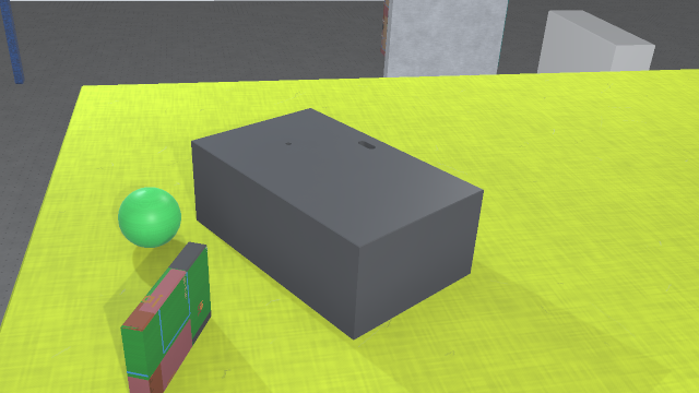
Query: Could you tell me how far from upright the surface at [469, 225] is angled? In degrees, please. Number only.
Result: 0
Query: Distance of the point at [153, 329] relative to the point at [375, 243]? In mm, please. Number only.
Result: 127
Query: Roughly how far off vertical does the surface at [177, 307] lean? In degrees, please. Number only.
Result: 0
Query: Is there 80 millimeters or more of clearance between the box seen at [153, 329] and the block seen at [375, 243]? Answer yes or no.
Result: No
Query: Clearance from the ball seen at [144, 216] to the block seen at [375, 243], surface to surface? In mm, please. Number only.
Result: 20
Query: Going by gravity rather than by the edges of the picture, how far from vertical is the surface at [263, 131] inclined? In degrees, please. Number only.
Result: 90
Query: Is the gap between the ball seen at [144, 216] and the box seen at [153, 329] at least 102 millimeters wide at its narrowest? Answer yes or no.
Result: No
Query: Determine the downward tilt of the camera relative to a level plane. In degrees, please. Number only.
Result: 29
